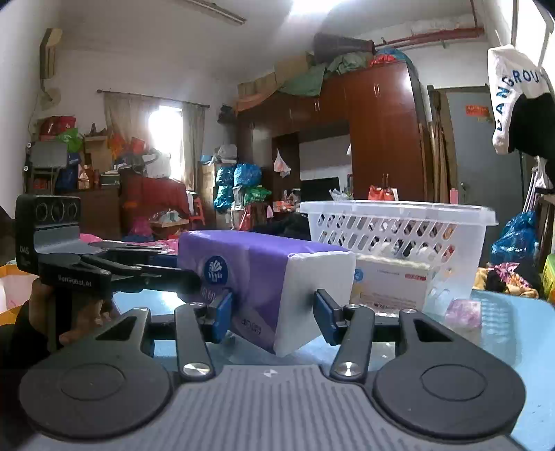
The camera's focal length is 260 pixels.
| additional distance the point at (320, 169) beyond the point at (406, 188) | 1.23 m |
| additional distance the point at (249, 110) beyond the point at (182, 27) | 1.20 m |
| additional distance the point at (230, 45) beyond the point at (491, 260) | 1.93 m |
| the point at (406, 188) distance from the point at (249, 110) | 2.62 m |
